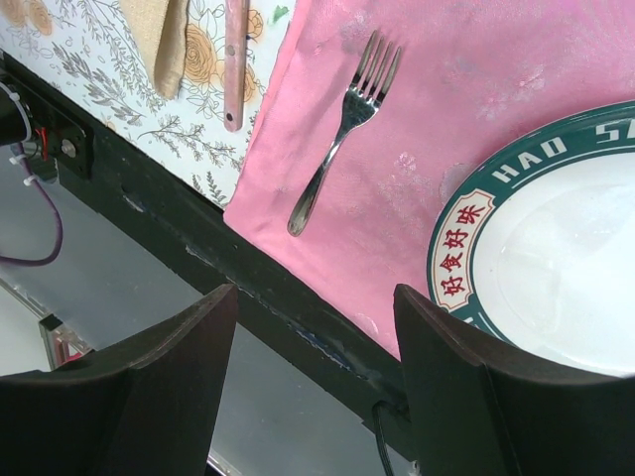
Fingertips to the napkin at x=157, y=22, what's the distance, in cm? 24.4 cm
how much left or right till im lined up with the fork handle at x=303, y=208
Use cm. Left by 1.0 cm
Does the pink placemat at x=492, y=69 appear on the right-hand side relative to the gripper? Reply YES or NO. YES
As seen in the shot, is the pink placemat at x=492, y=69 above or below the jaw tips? Above
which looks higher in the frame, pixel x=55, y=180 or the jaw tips Pixel x=55, y=180
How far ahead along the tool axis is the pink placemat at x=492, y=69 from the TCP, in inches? 4.2 in
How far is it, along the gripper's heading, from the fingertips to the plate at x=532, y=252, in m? 0.060 m
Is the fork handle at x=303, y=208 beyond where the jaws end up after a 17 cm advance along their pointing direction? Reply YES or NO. NO
